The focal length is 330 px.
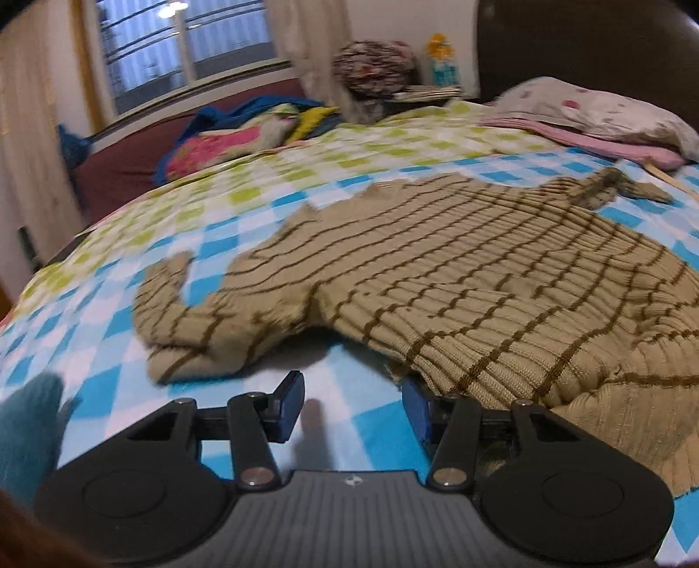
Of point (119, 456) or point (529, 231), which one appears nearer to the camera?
point (119, 456)

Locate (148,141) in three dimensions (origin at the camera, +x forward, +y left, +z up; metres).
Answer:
(1.574, 1.208, 0.880)

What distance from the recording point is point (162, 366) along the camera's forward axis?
0.194 metres

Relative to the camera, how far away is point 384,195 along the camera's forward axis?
15.99 inches

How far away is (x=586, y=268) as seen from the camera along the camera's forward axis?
203mm

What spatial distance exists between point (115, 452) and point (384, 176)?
51.8 centimetres

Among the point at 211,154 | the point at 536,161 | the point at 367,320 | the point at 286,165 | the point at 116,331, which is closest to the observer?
the point at 367,320

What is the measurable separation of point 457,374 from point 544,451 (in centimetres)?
7.0

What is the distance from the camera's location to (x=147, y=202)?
903 millimetres

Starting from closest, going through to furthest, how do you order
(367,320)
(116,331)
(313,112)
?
1. (367,320)
2. (116,331)
3. (313,112)

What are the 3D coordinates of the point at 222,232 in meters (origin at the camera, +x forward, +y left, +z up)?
(0.442, 0.181, 0.075)

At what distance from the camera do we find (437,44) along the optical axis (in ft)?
4.848

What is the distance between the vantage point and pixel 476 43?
1.159m

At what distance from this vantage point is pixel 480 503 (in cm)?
4.9

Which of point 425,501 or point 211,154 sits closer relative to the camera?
point 425,501

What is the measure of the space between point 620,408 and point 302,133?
1729 millimetres

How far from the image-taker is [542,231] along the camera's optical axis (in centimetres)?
26.8

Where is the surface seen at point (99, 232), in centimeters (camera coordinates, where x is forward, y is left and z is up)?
(77.4, 75.8, 16.9)

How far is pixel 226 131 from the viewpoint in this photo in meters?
1.535

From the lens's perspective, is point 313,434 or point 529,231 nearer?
point 313,434

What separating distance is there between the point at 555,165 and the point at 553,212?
335mm

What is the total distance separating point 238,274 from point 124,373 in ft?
0.462

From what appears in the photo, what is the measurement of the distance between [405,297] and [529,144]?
71.0cm
